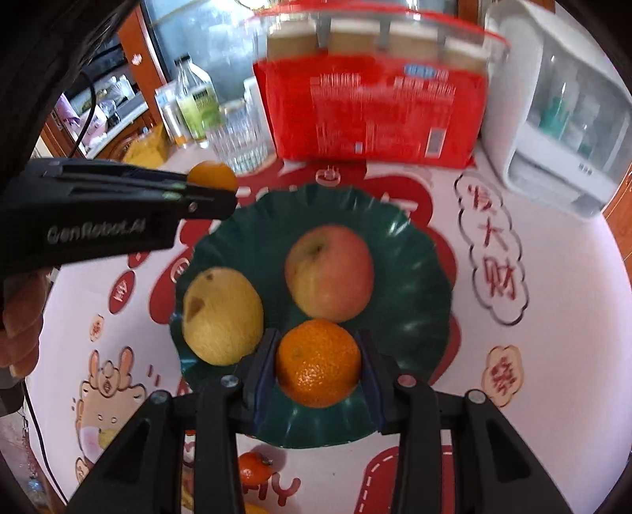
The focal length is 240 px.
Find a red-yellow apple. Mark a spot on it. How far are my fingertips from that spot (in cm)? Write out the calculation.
Where the fingertips would meet: at (319, 338), depth ~ 12.9 cm
Red-yellow apple: at (330, 263), depth ~ 15.1 cm
Ahead = object depth - fingertip depth = 15.1 - 12.9 = 2.2 cm
Right of the fingertips ~ 0.7 cm
Down from the fingertips ~ -4.2 cm
Straight-line distance = sqrt(ahead**2 + right**2 + down**2) = sqrt(2.2**2 + 0.7**2 + (-4.2)**2) = 4.8 cm
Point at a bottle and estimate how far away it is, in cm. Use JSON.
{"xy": [196, 97], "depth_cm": 29.8}
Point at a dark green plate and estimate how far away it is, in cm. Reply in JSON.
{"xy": [407, 313], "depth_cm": 17.8}
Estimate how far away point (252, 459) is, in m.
0.128
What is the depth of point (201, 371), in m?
0.166
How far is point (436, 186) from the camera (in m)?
0.267
